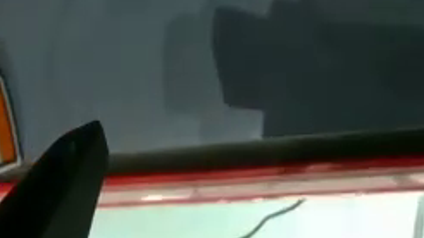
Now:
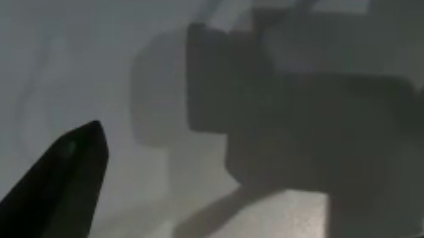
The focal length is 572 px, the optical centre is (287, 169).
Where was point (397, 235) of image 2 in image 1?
out of view
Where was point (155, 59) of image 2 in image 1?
out of view
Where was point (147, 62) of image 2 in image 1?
out of view
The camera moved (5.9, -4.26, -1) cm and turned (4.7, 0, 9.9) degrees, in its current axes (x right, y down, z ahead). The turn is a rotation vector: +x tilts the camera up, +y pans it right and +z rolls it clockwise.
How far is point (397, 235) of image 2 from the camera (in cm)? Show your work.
Match in image 1: out of view, so can't triangulate
Depth ~ 18.9 cm
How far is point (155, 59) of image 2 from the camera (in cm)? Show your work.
Match in image 1: out of view, so can't triangulate
Depth ~ 19.0 cm
